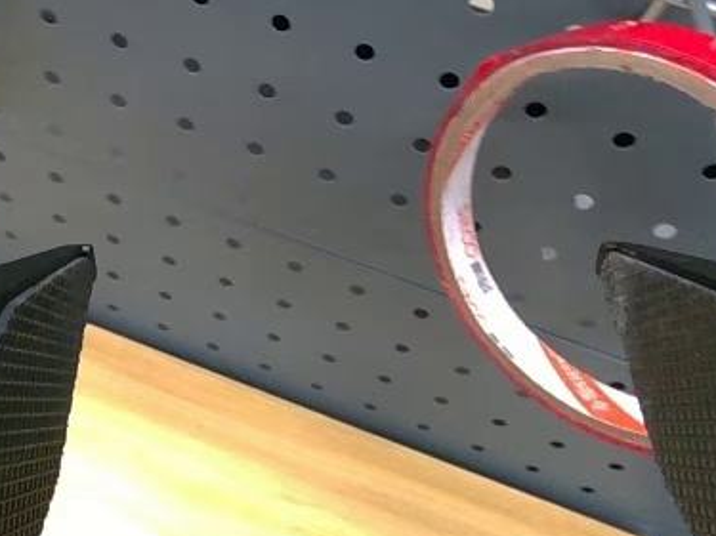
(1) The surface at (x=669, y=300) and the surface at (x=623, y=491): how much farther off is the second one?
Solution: 9.5 in.
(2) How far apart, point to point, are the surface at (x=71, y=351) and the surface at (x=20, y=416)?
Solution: 0.7 in.
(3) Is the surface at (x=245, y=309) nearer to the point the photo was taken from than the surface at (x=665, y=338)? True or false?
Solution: False.
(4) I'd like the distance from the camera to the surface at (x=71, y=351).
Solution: 3.6 in.
